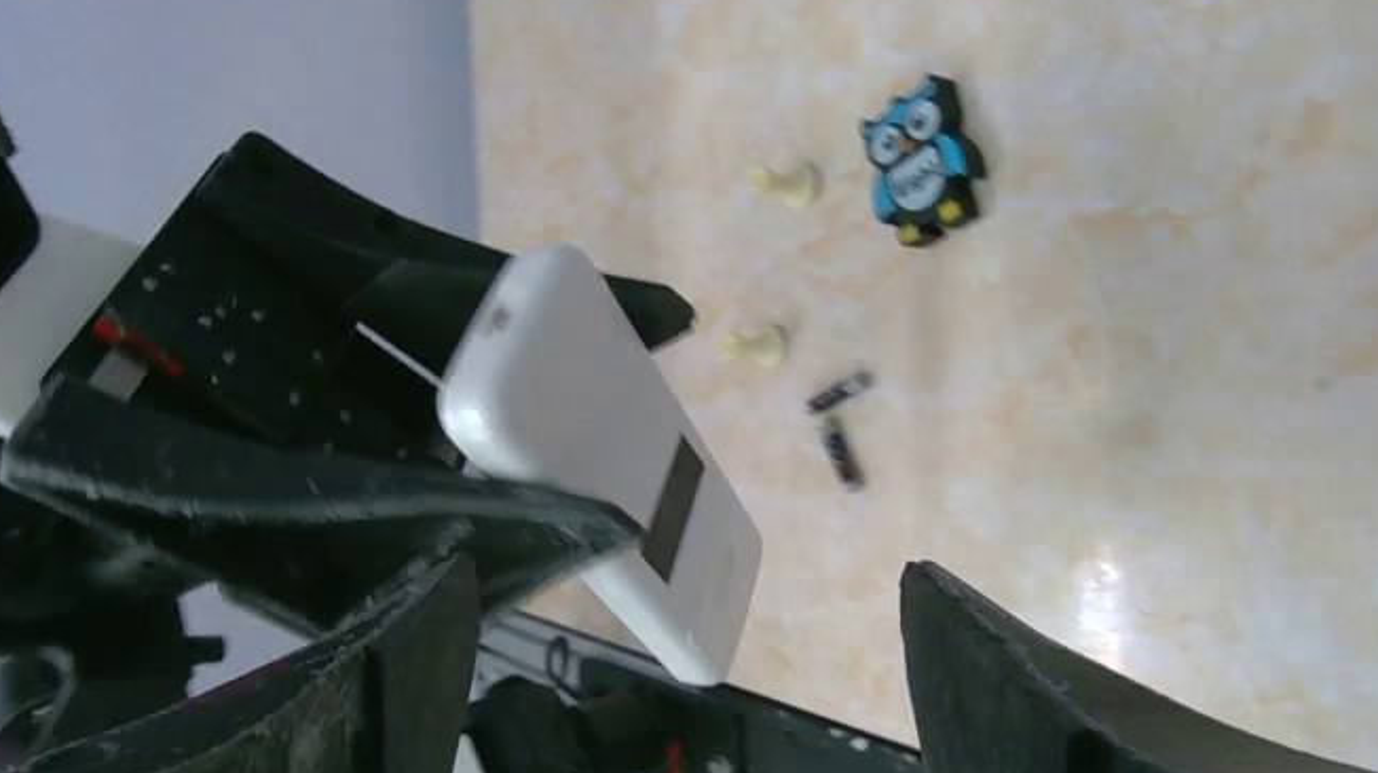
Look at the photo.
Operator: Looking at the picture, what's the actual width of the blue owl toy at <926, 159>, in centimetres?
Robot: About 5.1 cm.
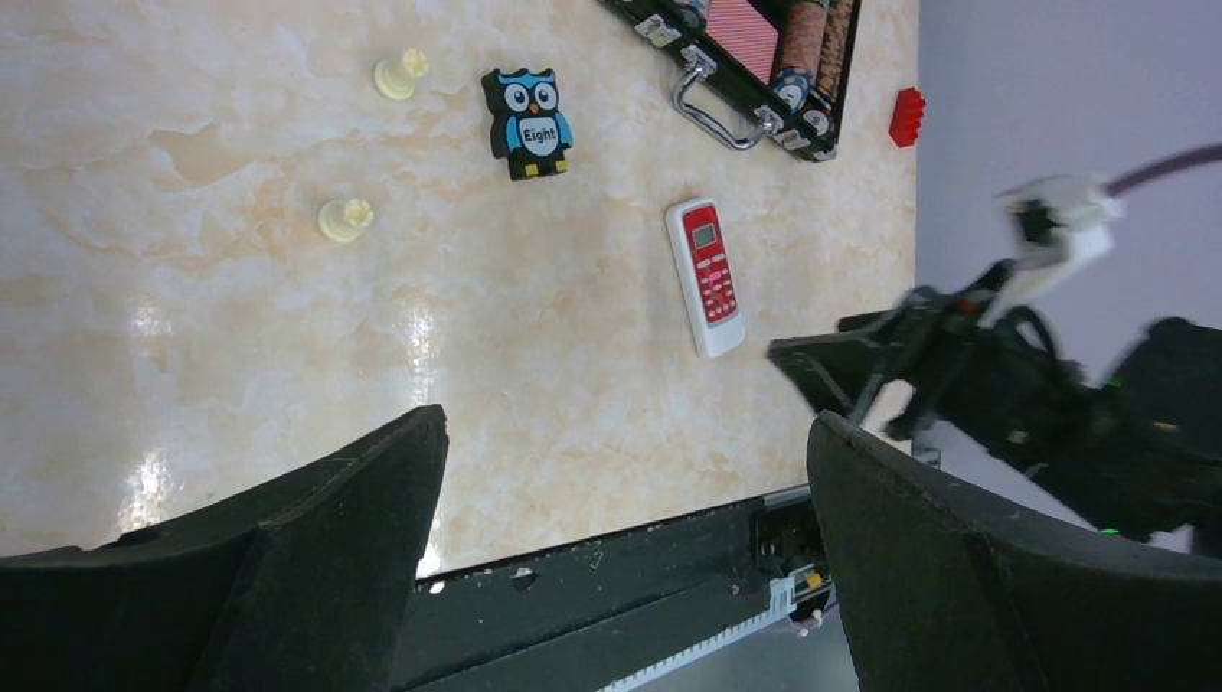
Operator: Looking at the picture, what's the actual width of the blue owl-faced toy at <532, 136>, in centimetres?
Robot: About 5.0 cm.
